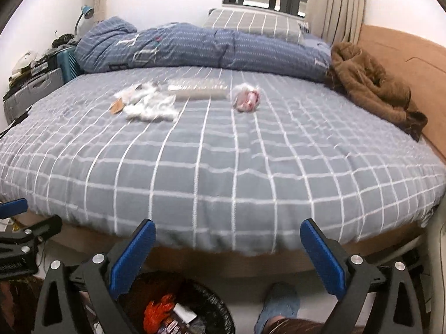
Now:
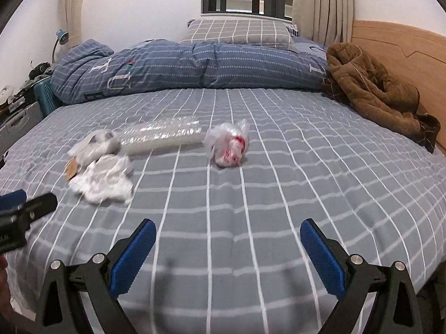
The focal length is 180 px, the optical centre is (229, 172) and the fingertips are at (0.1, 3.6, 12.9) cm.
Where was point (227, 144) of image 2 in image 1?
[246, 96]
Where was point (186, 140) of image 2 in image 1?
[215, 93]
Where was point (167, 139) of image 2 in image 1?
[203, 90]
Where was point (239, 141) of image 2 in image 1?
[255, 94]
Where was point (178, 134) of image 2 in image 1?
[211, 87]
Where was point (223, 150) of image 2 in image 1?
[243, 100]
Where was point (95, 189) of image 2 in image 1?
[149, 111]
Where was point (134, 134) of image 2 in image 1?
[178, 84]
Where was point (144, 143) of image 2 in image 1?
[186, 91]
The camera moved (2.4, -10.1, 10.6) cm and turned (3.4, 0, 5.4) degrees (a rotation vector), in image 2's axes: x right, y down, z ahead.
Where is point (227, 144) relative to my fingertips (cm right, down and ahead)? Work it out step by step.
In image 1: (246, 96)
Lens distortion: too large to triangulate
Depth by eye ≈ 25.1 cm
Right of the camera = (x − centre x) × depth ÷ focal length = (227 − 229) × 25.1 ÷ 180 = -0.3 cm
Down from the camera = (y − centre y) × depth ÷ focal length = (144 − 172) × 25.1 ÷ 180 = -3.9 cm
Offset = (right, down, depth) − fingertips = (-0.3, -3.9, 25.1) − (0.1, 3.6, 12.9) = (-0.4, -7.5, 12.2) cm
Is that point where the fingertips would close? no
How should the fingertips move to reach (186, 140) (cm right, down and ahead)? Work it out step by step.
In image 1: (215, 93)
Lens distortion: too large to triangulate
Depth by eye ≈ 28.3 cm
Right of the camera ≈ -7.1 cm
Down from the camera ≈ -5.1 cm
Offset = (right, down, depth) − fingertips = (-7.1, -5.1, 28.3) − (0.1, 3.6, 12.9) = (-7.2, -8.7, 15.4) cm
Is that point where the fingertips would close? no
